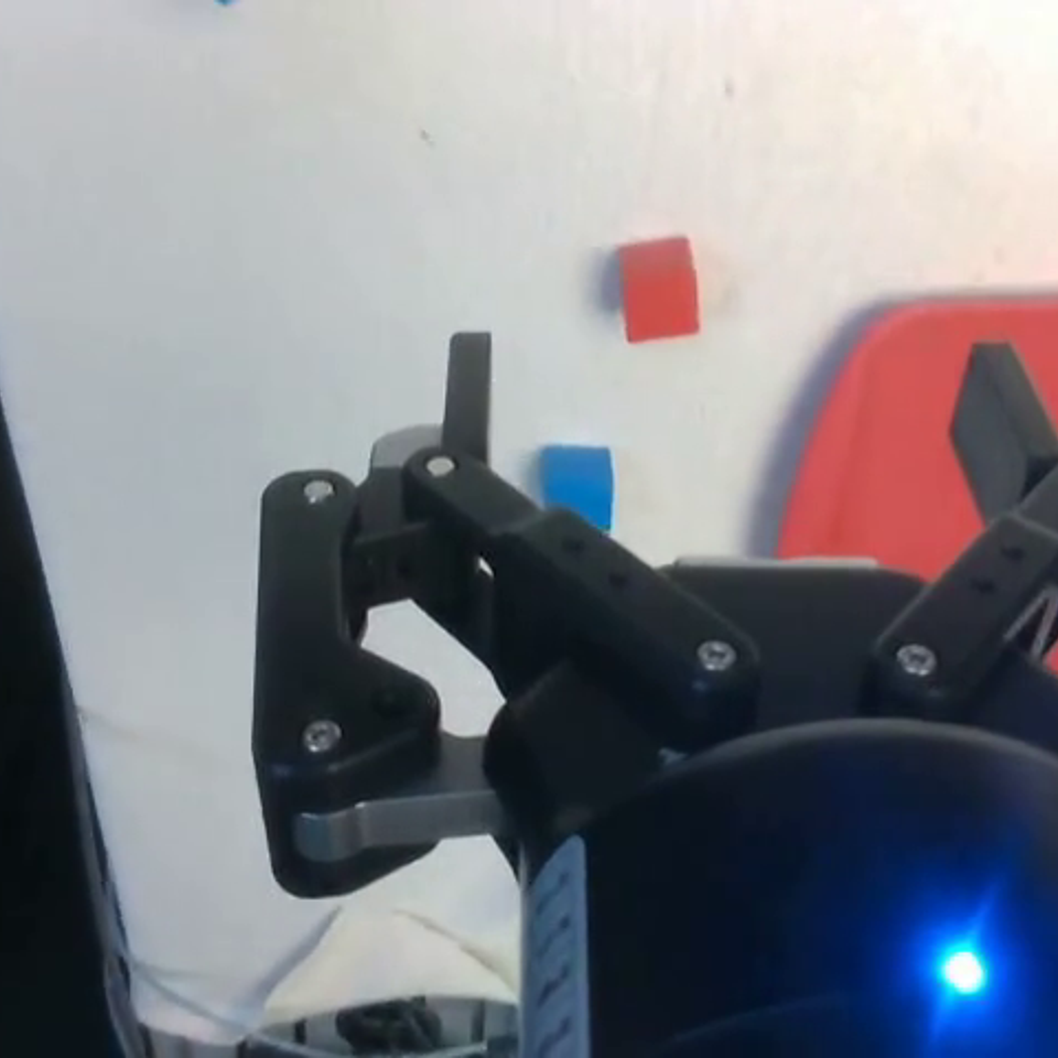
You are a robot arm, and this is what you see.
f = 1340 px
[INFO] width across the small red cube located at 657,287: 29 mm
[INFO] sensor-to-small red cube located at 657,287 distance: 516 mm
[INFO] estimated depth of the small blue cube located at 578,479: 580 mm
